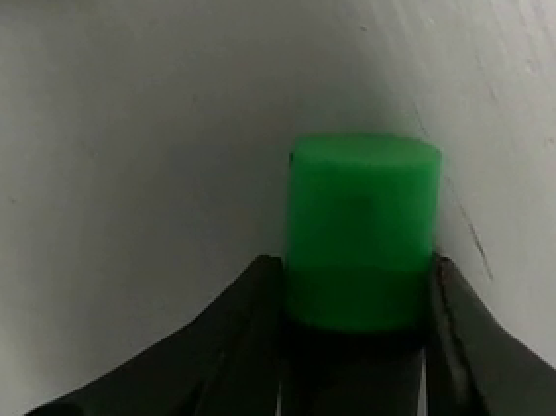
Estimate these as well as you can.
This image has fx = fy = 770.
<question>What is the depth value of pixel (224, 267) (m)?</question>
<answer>0.154 meters</answer>
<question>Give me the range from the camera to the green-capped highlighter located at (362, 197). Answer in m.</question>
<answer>0.126 meters</answer>
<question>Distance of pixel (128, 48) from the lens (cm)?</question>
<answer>14.0 centimeters</answer>
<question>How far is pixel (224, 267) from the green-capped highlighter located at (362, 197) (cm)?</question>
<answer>4.0 centimeters</answer>
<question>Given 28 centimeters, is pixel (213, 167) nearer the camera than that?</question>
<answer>Yes</answer>
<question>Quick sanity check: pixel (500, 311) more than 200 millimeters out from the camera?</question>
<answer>No</answer>
